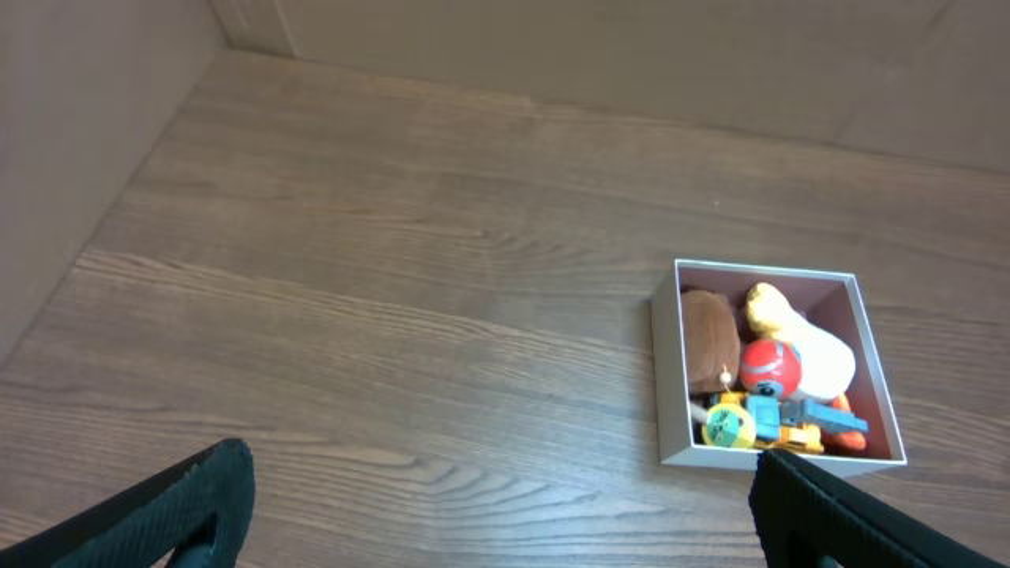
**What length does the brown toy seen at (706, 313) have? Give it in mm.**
99 mm end to end.

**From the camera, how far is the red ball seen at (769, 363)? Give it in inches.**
I'd estimate 19.4 in.

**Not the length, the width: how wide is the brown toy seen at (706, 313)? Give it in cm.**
I'd say 5.5 cm.

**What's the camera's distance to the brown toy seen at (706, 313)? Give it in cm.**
Its depth is about 51.4 cm.

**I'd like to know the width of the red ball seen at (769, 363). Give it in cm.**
roughly 5.6 cm

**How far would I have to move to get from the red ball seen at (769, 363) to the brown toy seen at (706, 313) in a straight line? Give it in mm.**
roughly 75 mm

